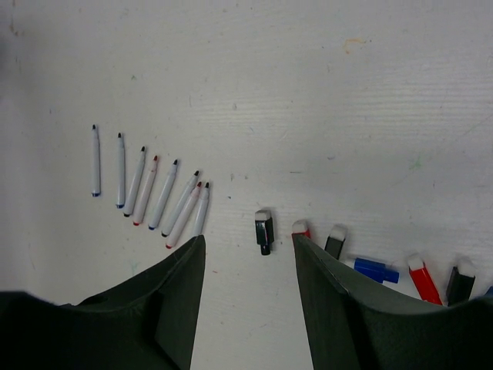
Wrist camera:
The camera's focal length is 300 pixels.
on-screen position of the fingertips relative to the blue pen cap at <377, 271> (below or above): above
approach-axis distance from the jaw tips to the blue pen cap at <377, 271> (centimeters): 1.9
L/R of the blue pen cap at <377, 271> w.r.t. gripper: right
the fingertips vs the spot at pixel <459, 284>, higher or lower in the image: higher
